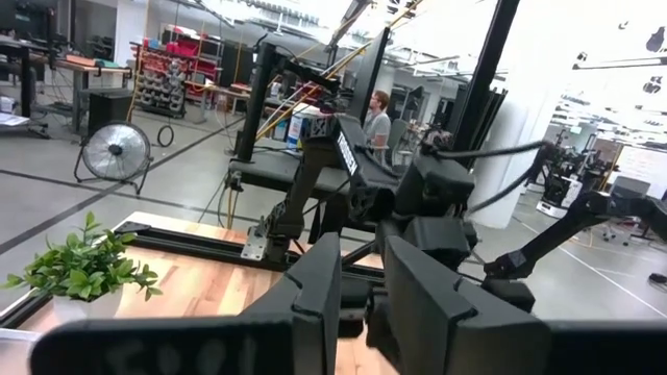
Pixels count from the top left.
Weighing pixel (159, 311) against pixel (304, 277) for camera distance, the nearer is pixel (304, 277).
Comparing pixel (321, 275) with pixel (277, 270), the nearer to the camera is pixel (321, 275).
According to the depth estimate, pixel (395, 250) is 93 millimetres from the camera.
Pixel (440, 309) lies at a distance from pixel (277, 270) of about 708 millimetres.
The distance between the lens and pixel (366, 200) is 408 millimetres.
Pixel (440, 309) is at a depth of 64 millimetres.
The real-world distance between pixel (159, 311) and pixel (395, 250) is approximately 589 millimetres.
